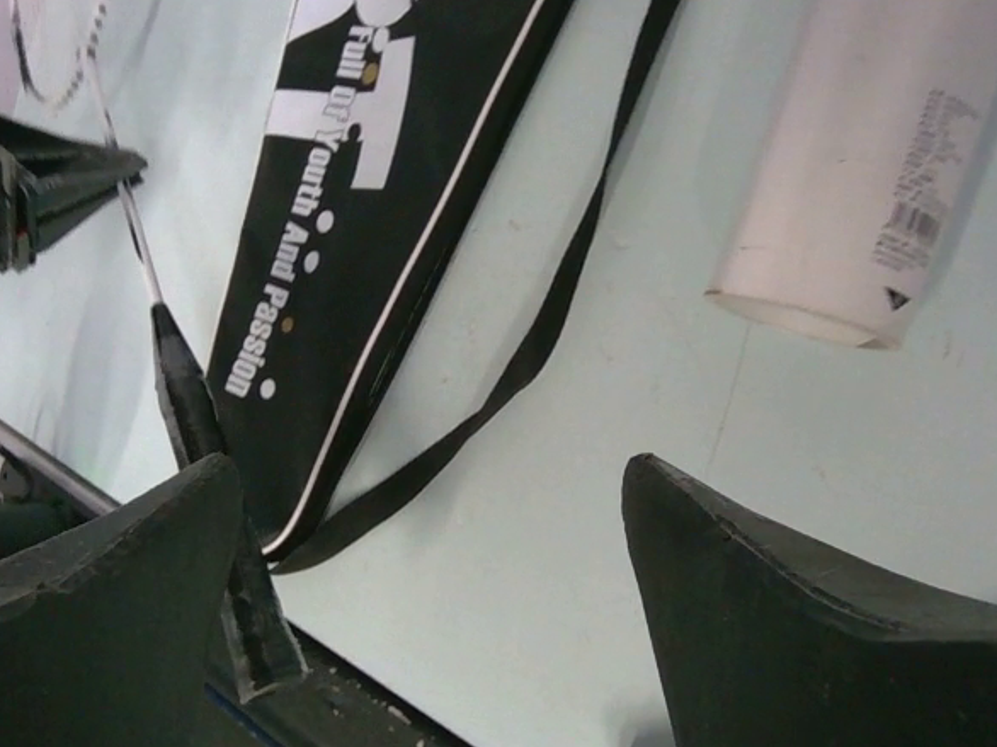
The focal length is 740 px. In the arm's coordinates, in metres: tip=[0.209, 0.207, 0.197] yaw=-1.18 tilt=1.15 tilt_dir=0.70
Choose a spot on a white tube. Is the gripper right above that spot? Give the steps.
White tube: pixel (909, 38)
Where the gripper would land: (692, 486)
Offset right in the picture: about 0.092 m
Offset up in the picture: about 0.132 m
Picture right, in the arm's axes = (cos(yaw), sin(yaw)) = (cos(-1.18), sin(-1.18)) = (0.381, -0.925)
Picture up, in the arm's axes = (-sin(yaw), cos(yaw)) = (0.925, 0.381)
Move = offset right * picture right + offset up * picture up = 0.092 * (0.381, -0.925) + 0.132 * (0.925, 0.381) = (0.157, -0.035) m
New position = tip + move = (0.209, 0.207) + (0.157, -0.035) = (0.366, 0.172) m
Distance to move = sqrt(0.157^2 + (-0.035)^2) = 0.161 m
Lined up (within 0.02 m)? 0.161 >= 0.02, so no
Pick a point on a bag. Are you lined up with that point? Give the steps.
Bag: pixel (417, 50)
Where the gripper would land: (692, 486)
Offset right in the picture: about -0.121 m
Offset up in the picture: about 0.233 m
Picture right, in the arm's axes = (cos(yaw), sin(yaw)) = (cos(-1.18), sin(-1.18)) = (0.381, -0.925)
Picture up, in the arm's axes = (-sin(yaw), cos(yaw)) = (0.925, 0.381)
Move = offset right * picture right + offset up * picture up = -0.121 * (0.381, -0.925) + 0.233 * (0.925, 0.381) = (0.169, 0.201) m
New position = tip + move = (0.209, 0.207) + (0.169, 0.201) = (0.378, 0.408) m
Distance to move = sqrt(0.169^2 + 0.201^2) = 0.263 m
Lined up (within 0.02 m)? 0.263 >= 0.02, so no
